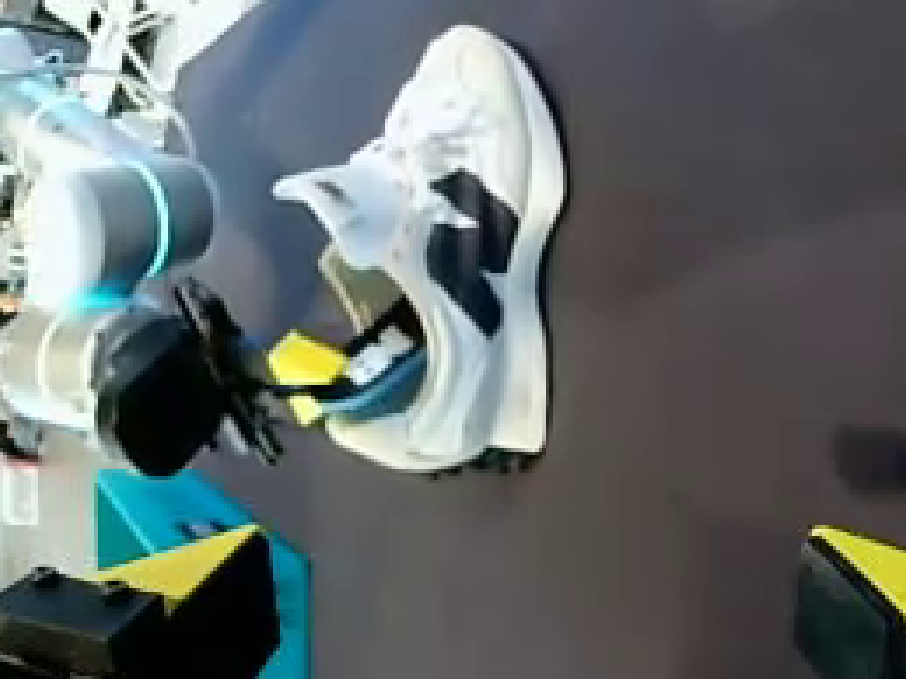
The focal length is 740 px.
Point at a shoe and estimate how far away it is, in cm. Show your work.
Pixel: (449, 201)
Edge pixels: (400, 93), (483, 451)
Apparent size = sqrt((483 - 400)^2 + (451 - 93)^2) = 367 px
Physical size ≈ 22.4 cm
Distance = focal length * physical size / apparent size = 740 * 22.4 / 367 = 45.2 cm
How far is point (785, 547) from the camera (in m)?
0.325
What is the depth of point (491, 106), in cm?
43.2
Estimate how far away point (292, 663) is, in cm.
61.7
